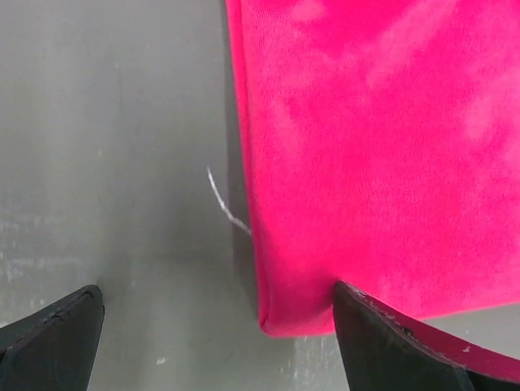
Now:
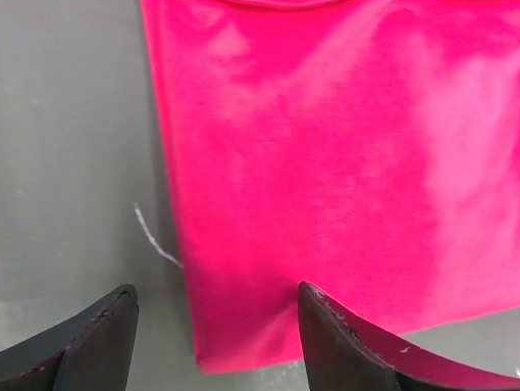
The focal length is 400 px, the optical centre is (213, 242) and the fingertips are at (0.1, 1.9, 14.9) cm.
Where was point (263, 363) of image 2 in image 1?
[326, 332]
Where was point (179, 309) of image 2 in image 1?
[245, 273]
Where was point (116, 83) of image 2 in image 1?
[196, 47]
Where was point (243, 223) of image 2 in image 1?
[313, 190]
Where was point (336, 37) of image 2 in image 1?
[422, 2]
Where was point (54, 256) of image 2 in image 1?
[128, 216]
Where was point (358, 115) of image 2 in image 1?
[438, 84]
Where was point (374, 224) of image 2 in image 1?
[448, 196]
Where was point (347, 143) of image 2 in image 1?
[424, 112]
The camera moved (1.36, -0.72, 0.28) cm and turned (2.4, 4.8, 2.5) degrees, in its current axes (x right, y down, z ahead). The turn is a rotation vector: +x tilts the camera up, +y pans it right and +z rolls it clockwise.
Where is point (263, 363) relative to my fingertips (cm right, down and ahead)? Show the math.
Match in image 1: (326, 332)
Lens distortion: small
With the camera's turn undone = (326, 332) rotated by (-2.4, -4.8, -2.5) degrees = (296, 344)
Disparity in x = 296 - 263 = 33 px
Pixels from centre = 296 - 213 = 83 px
Depth = (focal length · move right - pixels from centre · move ahead) / disparity = (400 · 1.36 - 83 · 0.28) / 33 = (544 - 23.24) / 33 = 520.76 / 33 = 15.8 cm
Right of the camera = (x - centre x) · depth / focal length = (263 - 213) · 15.8 / 400 = 2.0 cm
Down from the camera = (y - centre y) · depth / focal length = (363 - 242) · 15.8 / 400 = 4.8 cm
From the fingertips = (right, down, depth) - fingertips = (2.0, 4.8, 15.8) - (0.1, 1.9, 14.9) = (1.9, 2.9, 0.9) cm
Between the fingers? no
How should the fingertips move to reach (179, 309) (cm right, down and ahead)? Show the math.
Match in image 1: (245, 273)
Lens distortion: small
With the camera's turn undone = (245, 273) rotated by (-2.4, -4.8, -2.5) degrees = (213, 289)
Disparity in x = 213 - 179 = 34 px
Pixels from centre = 213 - 213 = 0 px
Depth = (focal length · move right - pixels from centre · move ahead) / disparity = (400 · 1.36 - 0 · 0.28) / 34 = (544 - 0) / 34 = 544 / 34 = 16.0 cm
Right of the camera = (x - centre x) · depth / focal length = (179 - 213) · 16.0 / 400 = -1.4 cm
Down from the camera = (y - centre y) · depth / focal length = (309 - 242) · 16.0 / 400 = 2.7 cm
From the fingertips = (right, down, depth) - fingertips = (-1.4, 2.7, 16.0) - (0.1, 1.9, 14.9) = (-1.5, 0.8, 1.1) cm
Between the fingers? maybe
